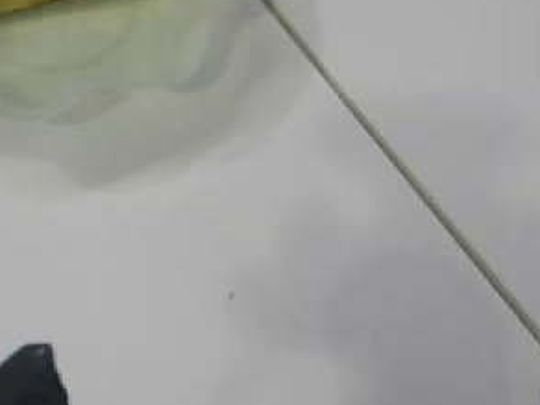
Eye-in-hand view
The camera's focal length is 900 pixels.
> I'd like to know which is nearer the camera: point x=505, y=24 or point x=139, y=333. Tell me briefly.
Point x=139, y=333 is nearer the lens.
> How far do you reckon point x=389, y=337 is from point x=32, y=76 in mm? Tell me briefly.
Looks like 227 millimetres.
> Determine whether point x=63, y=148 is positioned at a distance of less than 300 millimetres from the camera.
no
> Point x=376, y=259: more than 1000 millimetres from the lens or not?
no
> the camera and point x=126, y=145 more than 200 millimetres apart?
yes
